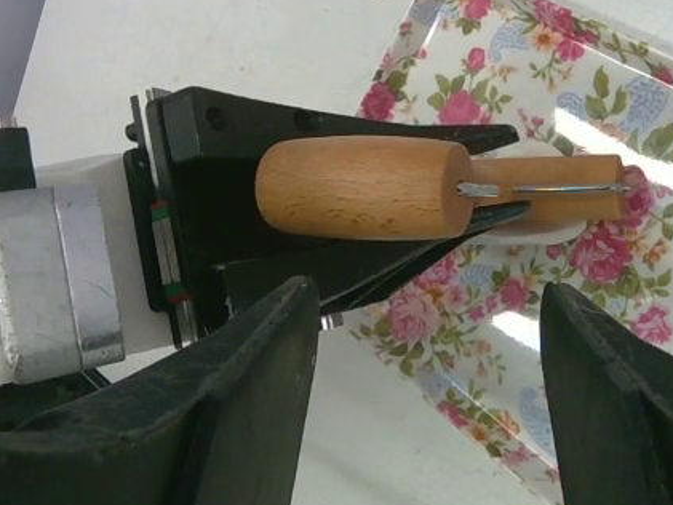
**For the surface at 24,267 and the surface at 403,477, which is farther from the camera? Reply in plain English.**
The surface at 403,477 lies farther out.

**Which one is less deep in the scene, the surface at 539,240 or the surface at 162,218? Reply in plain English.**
The surface at 162,218 is the nearer one.

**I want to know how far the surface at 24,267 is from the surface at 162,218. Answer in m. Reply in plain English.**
Straight line: 0.055 meters.

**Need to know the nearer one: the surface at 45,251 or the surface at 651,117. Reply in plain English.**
That's the surface at 45,251.

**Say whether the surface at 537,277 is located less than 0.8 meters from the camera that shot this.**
yes

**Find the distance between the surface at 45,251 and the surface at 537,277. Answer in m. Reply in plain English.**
Just about 0.252 meters.

